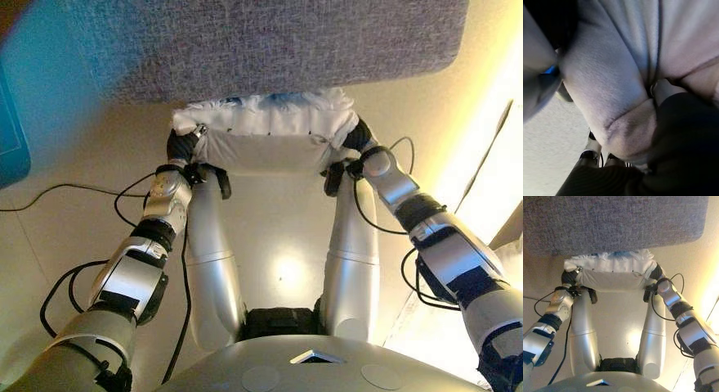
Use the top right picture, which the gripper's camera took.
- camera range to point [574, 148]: 39.2 centimeters.
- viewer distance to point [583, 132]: 39.1 centimeters.
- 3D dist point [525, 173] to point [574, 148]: 15.3 centimeters.
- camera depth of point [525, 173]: 37.7 centimeters.
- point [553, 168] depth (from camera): 38.6 centimeters.
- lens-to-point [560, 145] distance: 38.3 centimeters.
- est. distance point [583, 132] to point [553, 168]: 13.5 centimeters.
